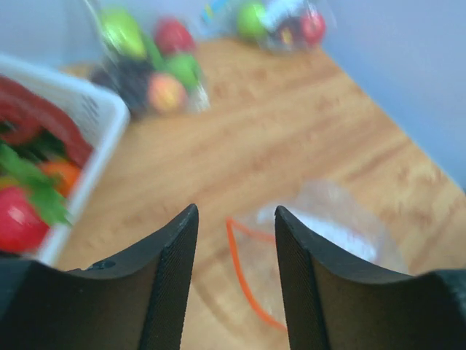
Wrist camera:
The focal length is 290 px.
Suppose another picture is butted against this photo's right edge. Is the white basket located at 97,111 nearer that shared border than the opposite edge?
=> no
Would panning the wrist camera slightly right bring the white basket located at 97,111 nearer the image centre?
=> no
